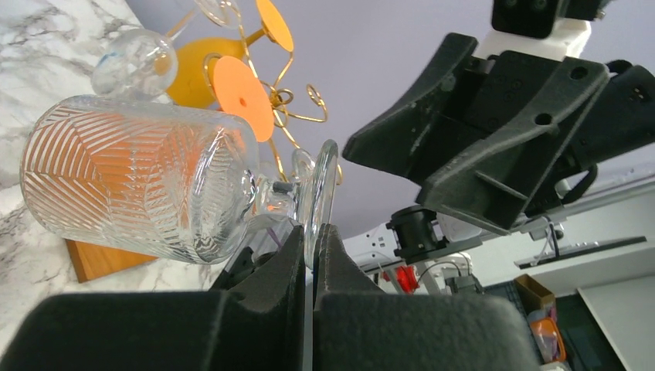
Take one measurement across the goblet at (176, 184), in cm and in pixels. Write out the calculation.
True span ≈ 6.1 cm
Edges: (164, 257), (189, 108)
Apparent span = sqrt((189 - 164)^2 + (257 - 108)^2) = 151 px
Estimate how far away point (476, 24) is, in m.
0.636
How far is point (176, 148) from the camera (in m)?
0.121
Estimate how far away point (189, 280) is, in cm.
58.1
